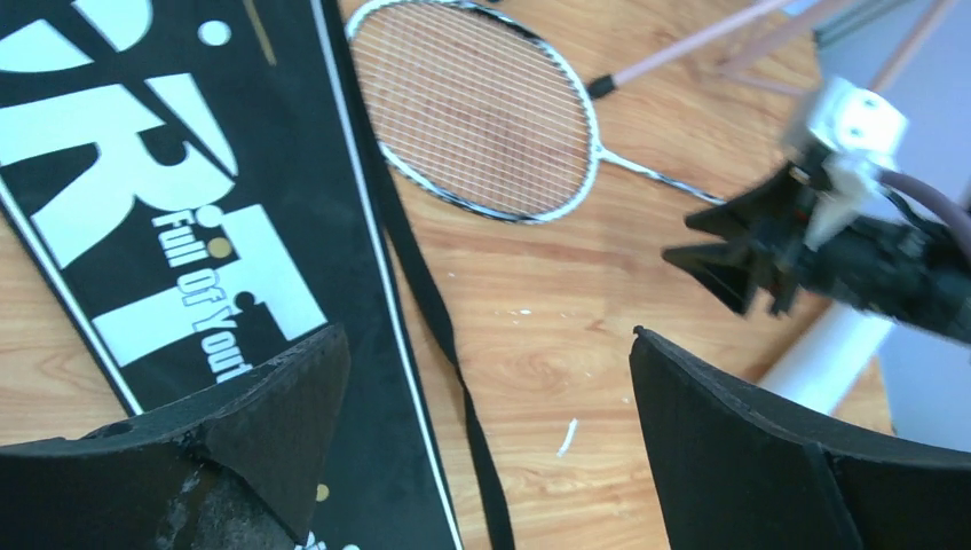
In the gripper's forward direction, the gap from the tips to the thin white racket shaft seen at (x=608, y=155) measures 0.316 metres.
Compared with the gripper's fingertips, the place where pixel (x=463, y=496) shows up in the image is lower.
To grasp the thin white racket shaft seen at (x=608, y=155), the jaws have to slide right.
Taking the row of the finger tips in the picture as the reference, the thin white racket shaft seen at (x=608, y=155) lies above it.
